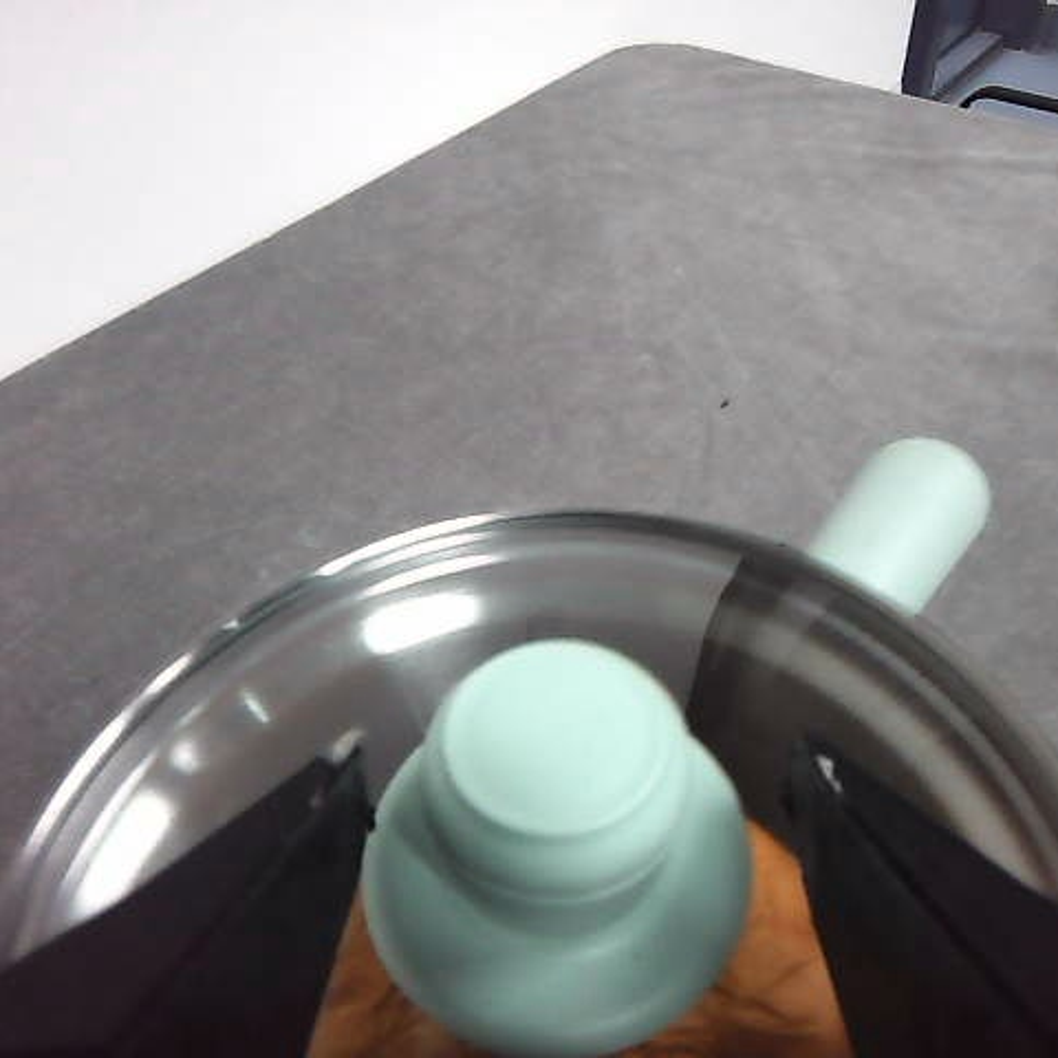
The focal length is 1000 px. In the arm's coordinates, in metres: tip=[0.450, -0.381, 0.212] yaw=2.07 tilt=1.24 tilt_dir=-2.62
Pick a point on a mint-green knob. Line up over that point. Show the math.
Mint-green knob: at (558, 838)
Going straight down, the gripper lands at: (586, 770)
Error right in the image: about -0.003 m
Error up in the image: about -0.016 m
Image right, in the arm's axes = (cos(yaw), sin(yaw)) = (cos(2.07), sin(2.07)) = (-0.479, 0.878)
Image up, in the arm's axes = (-sin(yaw), cos(yaw)) = (-0.878, -0.479)
Move = error right * image right + error up * image up = -0.003 * (-0.479, 0.878) + (-0.016) * (-0.878, -0.479) = (0.015, 0.005) m
Target = tip + move = (0.450, -0.381) + (0.015, 0.005) = (0.465, -0.376) m
Length of the move = sqrt(0.015^2 + 0.005^2) = 0.016 m
Lined up already (within 0.02 m)? 0.016 < 0.02, so yes
